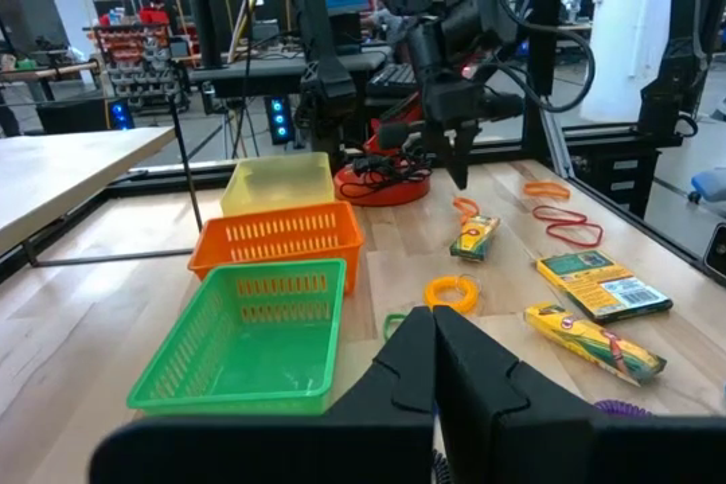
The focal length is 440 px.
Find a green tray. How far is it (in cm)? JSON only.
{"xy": [245, 358], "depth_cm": 34.5}
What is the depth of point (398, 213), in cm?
59.0
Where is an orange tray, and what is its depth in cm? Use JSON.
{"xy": [304, 233], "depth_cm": 47.8}
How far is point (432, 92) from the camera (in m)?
0.50
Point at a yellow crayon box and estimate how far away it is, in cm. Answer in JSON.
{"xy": [576, 334], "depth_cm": 31.7}
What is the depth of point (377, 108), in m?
1.04
